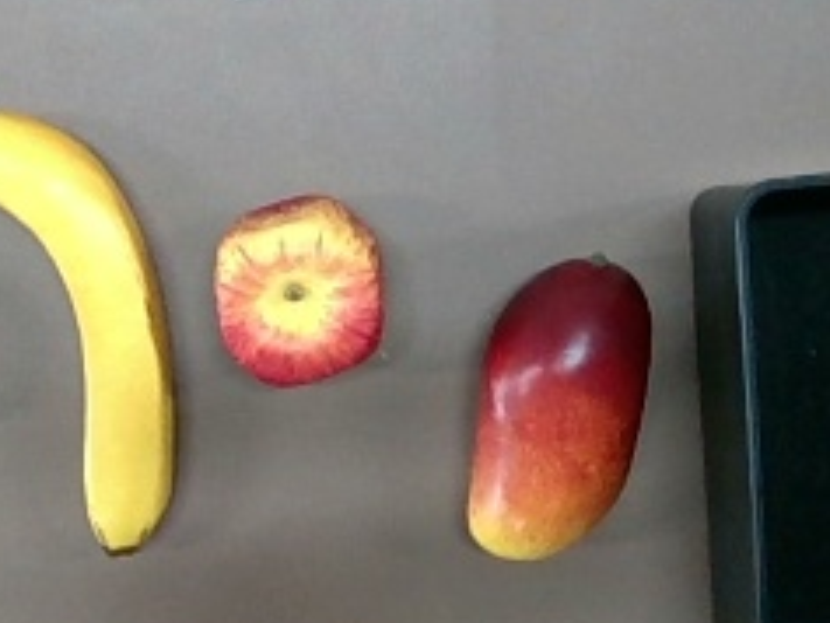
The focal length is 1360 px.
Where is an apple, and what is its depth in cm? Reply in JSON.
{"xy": [299, 264], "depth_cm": 49.3}
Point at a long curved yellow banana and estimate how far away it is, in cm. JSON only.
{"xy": [19, 162], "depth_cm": 51.9}
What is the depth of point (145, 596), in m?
0.575
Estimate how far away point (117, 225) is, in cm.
51.9
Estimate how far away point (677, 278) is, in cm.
55.4
